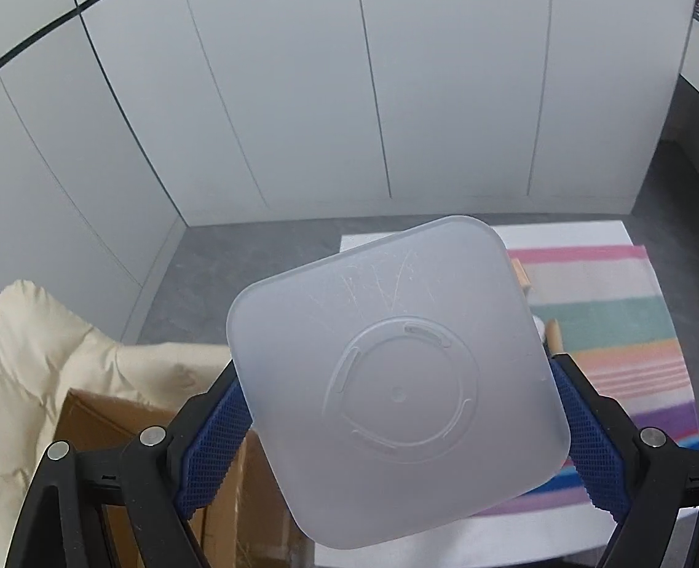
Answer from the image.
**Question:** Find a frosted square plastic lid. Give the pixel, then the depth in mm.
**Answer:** (396, 382), 97mm

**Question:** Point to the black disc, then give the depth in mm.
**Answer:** Not in view

